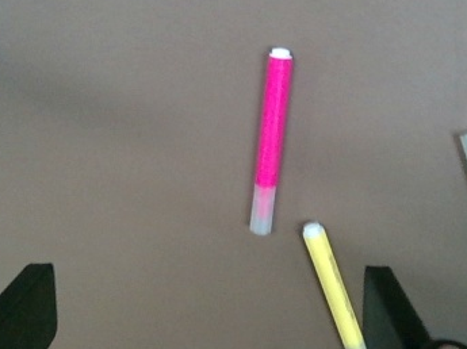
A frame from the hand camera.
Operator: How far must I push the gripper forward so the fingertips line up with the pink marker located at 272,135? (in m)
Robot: 0.200 m
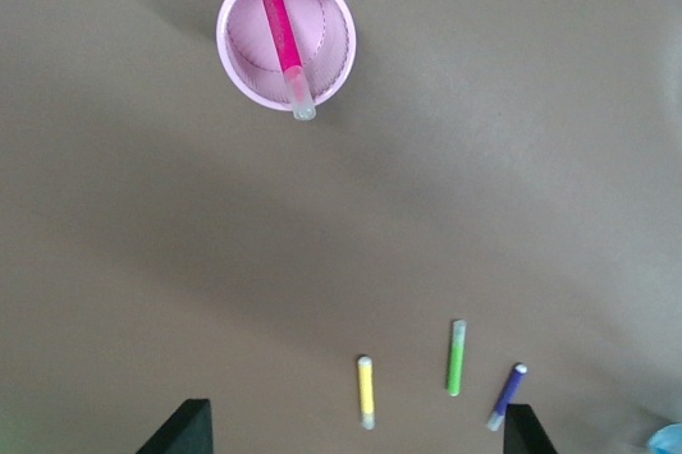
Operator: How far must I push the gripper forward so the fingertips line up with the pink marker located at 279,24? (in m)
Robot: 0.208 m
